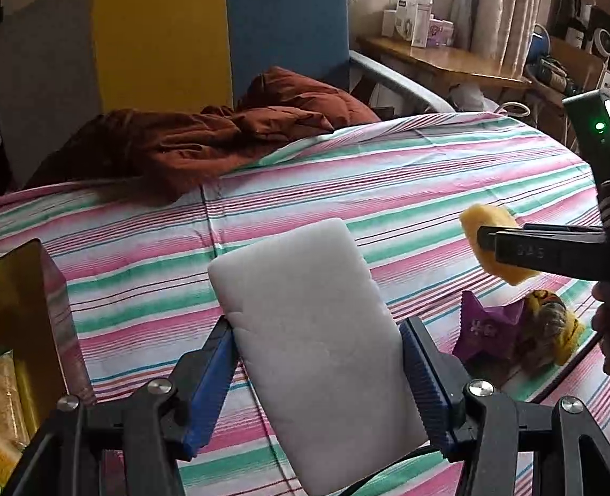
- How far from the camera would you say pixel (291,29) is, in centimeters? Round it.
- Depth: 79cm.
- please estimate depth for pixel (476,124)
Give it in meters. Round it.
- Pixel (476,124) sits about 0.56m away.
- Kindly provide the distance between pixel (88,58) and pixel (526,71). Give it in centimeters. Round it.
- Roughly 190cm in a straight line.
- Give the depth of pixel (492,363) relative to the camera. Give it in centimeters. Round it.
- Around 22cm.
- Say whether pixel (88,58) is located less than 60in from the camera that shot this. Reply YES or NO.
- YES
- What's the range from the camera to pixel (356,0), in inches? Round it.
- Maybe 41in.
